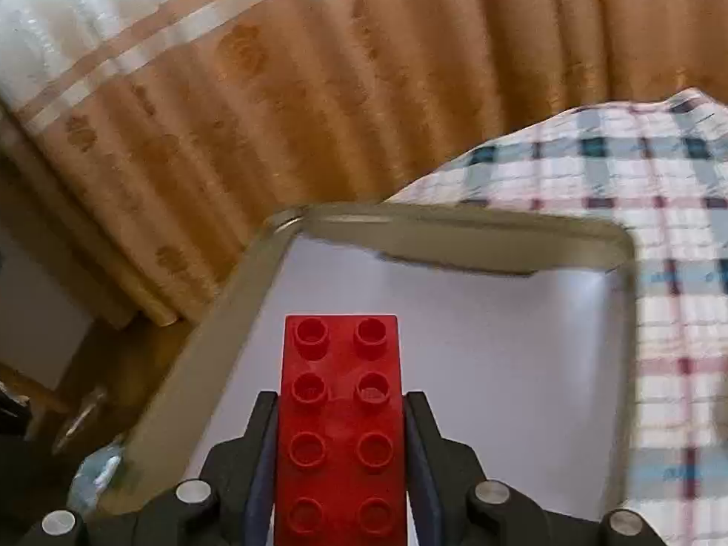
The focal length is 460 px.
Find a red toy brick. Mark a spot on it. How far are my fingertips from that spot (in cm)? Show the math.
Where the fingertips would meet: pixel (341, 413), depth ~ 12.9 cm
Red toy brick: pixel (342, 461), depth ~ 10.0 cm
Ahead = object depth - fingertip depth = 10.0 - 12.9 = -2.9 cm
Right of the fingertips ~ 0.0 cm
Down from the fingertips ~ 0.4 cm
Total distance = sqrt(ahead**2 + right**2 + down**2) = sqrt((-2.9)**2 + 0.0**2 + 0.4**2) = 2.9 cm
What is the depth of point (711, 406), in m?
0.152
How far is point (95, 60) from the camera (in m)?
0.634
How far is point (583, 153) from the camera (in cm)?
26.7
